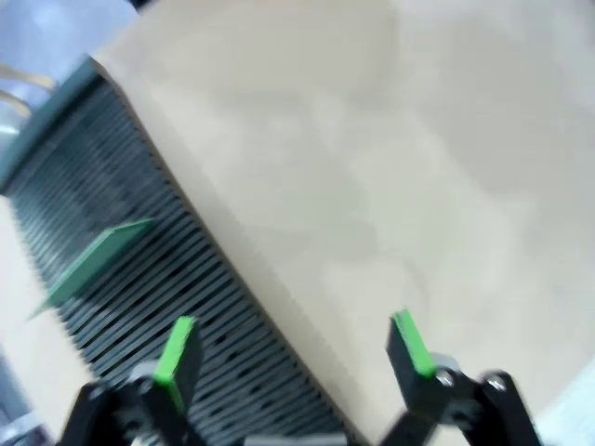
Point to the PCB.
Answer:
[93,262]

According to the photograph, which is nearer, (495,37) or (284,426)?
(284,426)

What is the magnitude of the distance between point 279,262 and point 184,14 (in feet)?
0.91

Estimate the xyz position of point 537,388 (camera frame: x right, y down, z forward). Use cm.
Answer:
(23.4, 15.7, 24.1)

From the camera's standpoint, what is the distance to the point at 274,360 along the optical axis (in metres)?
0.24

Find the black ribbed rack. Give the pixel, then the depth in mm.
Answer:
(221, 302), 256 mm

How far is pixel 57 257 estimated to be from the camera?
0.27 m

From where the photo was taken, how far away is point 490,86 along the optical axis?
262 mm

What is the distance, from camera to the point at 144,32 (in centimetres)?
29.7

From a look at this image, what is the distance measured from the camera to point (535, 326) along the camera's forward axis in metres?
0.25

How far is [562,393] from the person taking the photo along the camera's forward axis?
0.24m

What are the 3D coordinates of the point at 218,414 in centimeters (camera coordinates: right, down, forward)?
(-6.6, 15.5, 24.5)

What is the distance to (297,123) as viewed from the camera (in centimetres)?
27.5

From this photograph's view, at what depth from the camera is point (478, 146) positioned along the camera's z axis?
0.854 feet

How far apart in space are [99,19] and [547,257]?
82.61 inches

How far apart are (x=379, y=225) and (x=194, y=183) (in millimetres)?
159

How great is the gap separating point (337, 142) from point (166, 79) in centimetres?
17.7
